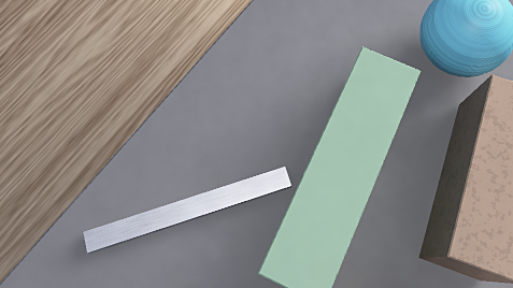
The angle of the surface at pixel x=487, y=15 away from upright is 81°.
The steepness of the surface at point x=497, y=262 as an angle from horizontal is 0°.
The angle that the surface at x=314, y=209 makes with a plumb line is 90°.
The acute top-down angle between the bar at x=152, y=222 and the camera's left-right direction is 17°.
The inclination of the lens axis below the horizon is 76°.
